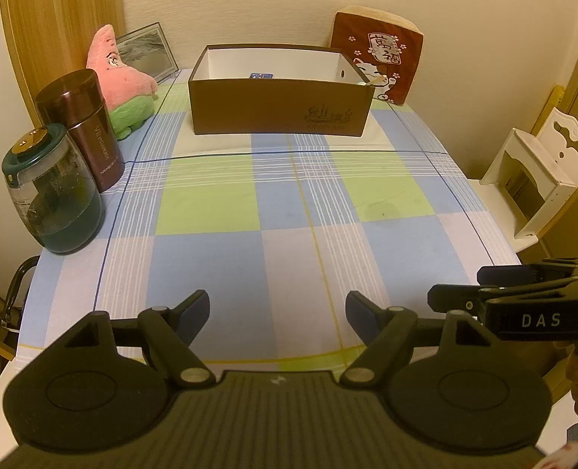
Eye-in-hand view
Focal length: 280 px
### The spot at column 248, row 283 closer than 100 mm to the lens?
No

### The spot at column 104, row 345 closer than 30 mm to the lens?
No

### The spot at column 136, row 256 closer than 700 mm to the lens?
Yes

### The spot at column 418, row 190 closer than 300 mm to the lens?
No

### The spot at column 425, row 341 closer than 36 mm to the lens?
No

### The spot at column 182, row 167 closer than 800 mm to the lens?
Yes

